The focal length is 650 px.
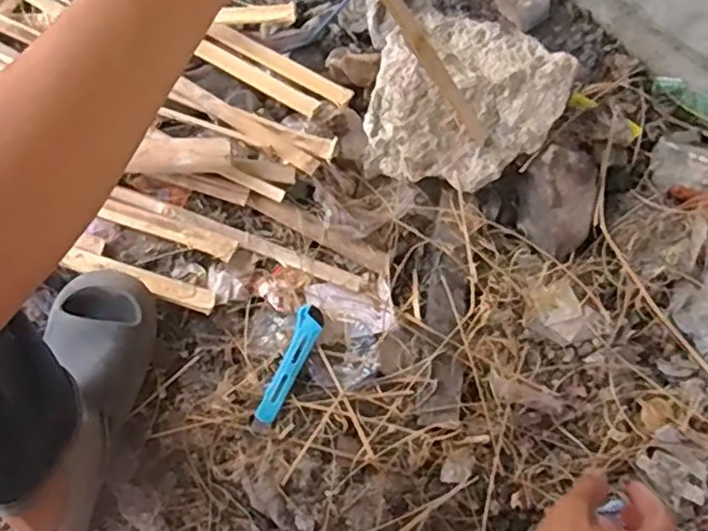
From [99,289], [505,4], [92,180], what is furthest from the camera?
[505,4]

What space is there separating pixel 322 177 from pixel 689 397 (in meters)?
0.509

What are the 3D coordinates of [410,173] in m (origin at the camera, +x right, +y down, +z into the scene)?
(0.068, -0.111, 0.806)

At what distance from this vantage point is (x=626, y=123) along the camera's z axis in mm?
854

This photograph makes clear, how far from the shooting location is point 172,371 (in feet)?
2.501

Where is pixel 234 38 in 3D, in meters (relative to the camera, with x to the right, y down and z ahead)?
(-0.157, -0.299, 0.859)

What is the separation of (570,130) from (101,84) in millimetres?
676

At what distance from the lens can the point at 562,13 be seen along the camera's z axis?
2.969 ft

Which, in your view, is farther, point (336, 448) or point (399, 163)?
point (399, 163)

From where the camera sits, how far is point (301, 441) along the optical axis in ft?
2.379

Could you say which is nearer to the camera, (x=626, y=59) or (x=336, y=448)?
(x=336, y=448)

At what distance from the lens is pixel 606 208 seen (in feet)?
2.797

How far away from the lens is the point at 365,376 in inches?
29.80

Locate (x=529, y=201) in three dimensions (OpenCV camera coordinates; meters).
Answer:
(0.218, -0.079, 0.835)

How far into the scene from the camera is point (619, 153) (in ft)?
2.798

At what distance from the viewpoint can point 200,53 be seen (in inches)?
33.16

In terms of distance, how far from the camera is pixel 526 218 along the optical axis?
848mm

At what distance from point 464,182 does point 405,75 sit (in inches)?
5.81

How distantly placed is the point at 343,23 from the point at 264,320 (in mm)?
408

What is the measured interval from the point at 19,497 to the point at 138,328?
0.694ft

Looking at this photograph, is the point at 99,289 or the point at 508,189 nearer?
the point at 99,289

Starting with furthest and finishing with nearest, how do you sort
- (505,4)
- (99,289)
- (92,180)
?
(505,4) → (99,289) → (92,180)

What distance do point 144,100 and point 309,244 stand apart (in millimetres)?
472
